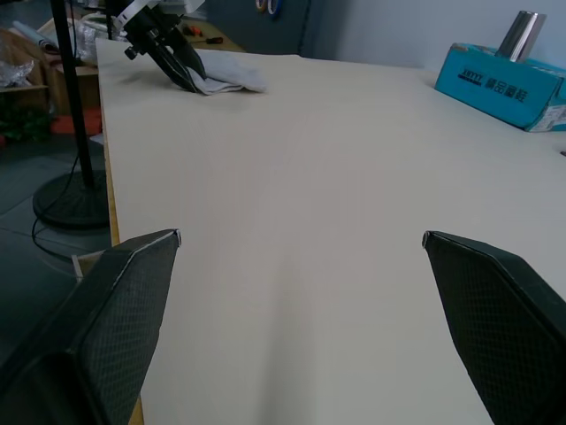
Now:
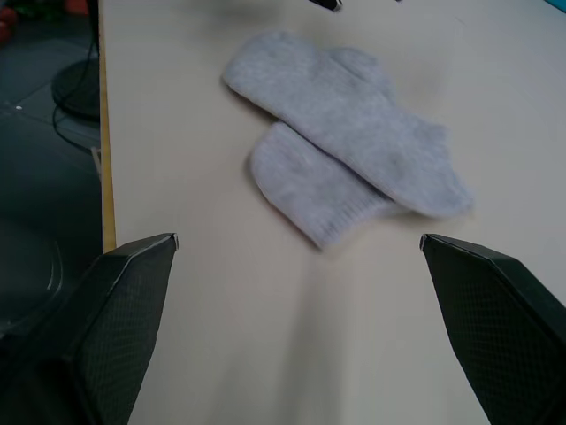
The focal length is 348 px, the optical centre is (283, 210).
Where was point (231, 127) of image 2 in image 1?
[224, 226]
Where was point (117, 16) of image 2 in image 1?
[118, 140]
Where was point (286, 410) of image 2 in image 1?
out of view
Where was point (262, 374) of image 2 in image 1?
out of view
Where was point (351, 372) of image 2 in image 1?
out of view
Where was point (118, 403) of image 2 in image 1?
on the gripper
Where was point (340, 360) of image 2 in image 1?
out of view
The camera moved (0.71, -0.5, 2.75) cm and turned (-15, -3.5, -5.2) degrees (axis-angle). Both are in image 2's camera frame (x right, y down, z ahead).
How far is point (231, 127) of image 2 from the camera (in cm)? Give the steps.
In image 1: (224, 226)
Lens distortion: small
Corrected for the turn = (224, 226) rotated by (15, 3.5, 5.2) degrees = (248, 129)
Parallax in x = 248 − 231 = 17 px
Pixels from centre = 248 − 283 = -35 px
Depth = (focal length × move right − pixels from centre × move ahead) / parallax = (348 × 0.71 − (-35) × 2.75) / 17 = (247.08 − (-96.25)) / 17 = 343.33 / 17 = 20.2 cm
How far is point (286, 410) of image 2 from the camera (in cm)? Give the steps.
In image 1: out of view, so can't triangulate
Estimated depth ≈ 12.1 cm
